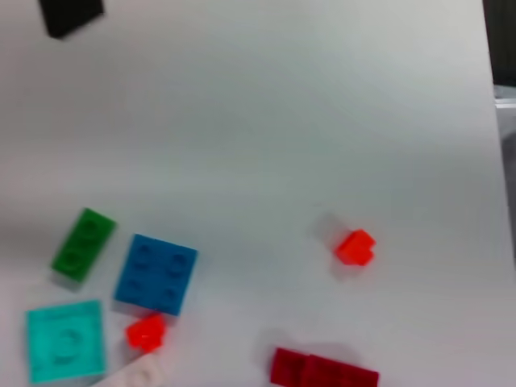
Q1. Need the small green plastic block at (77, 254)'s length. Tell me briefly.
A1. 1.2 inches or so.

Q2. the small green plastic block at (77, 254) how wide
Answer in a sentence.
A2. My estimate is 0.6 inches.

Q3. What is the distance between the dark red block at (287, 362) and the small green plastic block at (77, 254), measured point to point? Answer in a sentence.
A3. My estimate is 4.2 inches.

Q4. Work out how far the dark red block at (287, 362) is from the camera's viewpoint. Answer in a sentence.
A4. It's 8.9 inches away.

